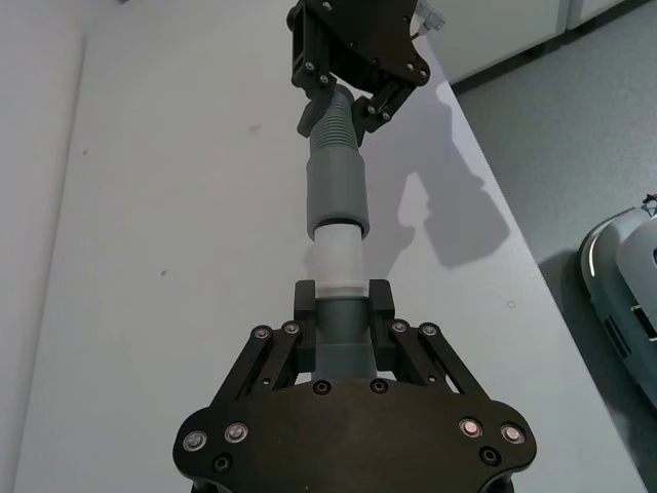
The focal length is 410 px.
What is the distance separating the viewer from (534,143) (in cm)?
107.2

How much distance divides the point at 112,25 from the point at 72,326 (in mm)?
494

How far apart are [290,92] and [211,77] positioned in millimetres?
119

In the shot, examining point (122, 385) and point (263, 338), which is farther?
point (122, 385)

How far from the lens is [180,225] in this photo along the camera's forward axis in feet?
1.29

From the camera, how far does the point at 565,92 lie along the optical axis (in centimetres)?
111.5

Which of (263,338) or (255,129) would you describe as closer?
(263,338)

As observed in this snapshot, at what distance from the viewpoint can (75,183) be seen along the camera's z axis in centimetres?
48.2

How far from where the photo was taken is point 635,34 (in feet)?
3.71

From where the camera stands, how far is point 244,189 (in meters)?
0.39

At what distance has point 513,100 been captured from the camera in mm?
1161

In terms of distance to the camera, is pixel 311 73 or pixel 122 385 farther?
pixel 122 385

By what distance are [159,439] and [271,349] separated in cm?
21.9

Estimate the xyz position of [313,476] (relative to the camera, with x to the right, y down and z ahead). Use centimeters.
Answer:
(-0.3, 5.3, 9.2)

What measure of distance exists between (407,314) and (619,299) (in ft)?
2.06

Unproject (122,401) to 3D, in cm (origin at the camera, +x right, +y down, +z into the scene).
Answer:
(-16.9, 12.7, 33.0)

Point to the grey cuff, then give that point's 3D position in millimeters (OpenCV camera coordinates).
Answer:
[337,191], at (4, -25, 182)

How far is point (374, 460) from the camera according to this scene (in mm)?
96
